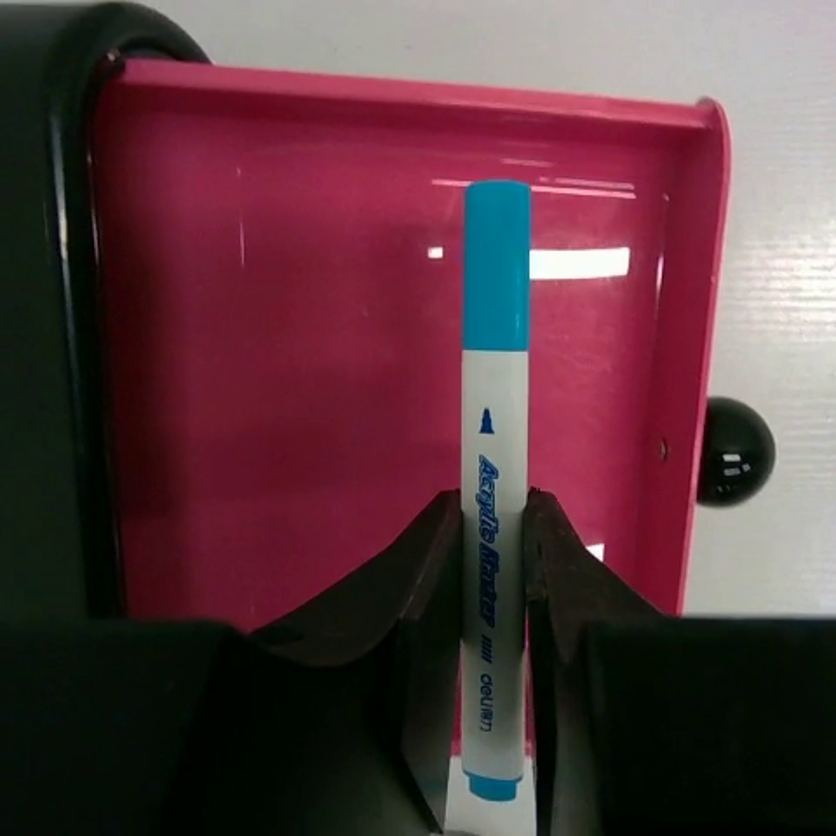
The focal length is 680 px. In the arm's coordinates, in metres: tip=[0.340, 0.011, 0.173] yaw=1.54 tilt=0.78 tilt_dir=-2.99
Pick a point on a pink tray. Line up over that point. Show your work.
Pink tray: at (281, 208)
Where the gripper would land: (491, 503)
Offset right in the picture ≈ -0.058 m
Offset up in the picture ≈ 0.069 m
Picture right, in the arm's axes = (cos(yaw), sin(yaw)) = (cos(1.54), sin(1.54)) = (0.031, 1.000)
Picture up, in the arm's axes = (-sin(yaw), cos(yaw)) = (-1.000, 0.031)
Move = offset right × picture right + offset up × picture up = -0.058 × (0.031, 1.000) + 0.069 × (-1.000, 0.031) = (-0.071, -0.056) m
Target = tip + move = (0.340, 0.011) + (-0.071, -0.056) = (0.269, -0.045) m
Length of the move = √((-0.071)² + (-0.056)²) = 0.090 m
Lined up before moving (within 0.02 m)? 0.090 ≥ 0.02, so no
